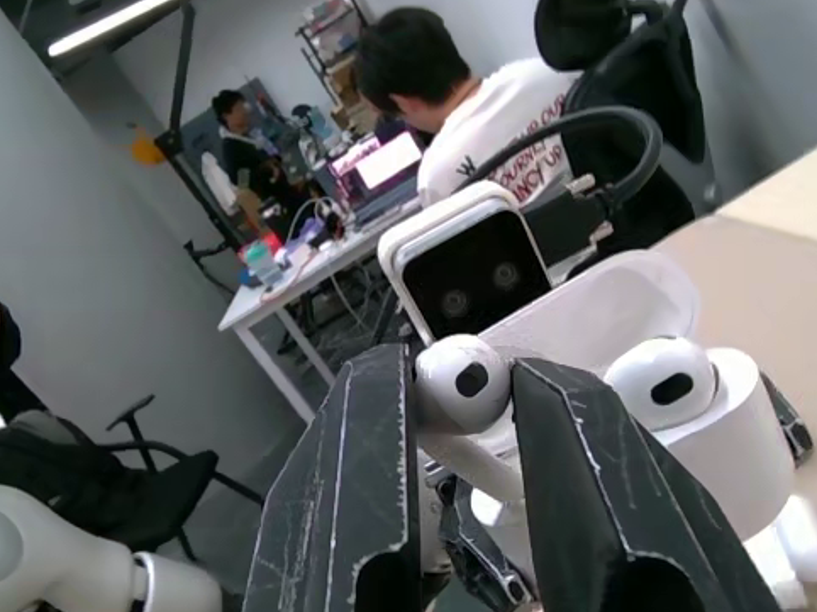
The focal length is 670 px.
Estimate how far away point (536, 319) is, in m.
0.150
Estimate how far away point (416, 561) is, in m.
0.061
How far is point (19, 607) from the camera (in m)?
0.265
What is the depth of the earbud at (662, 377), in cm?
12.7
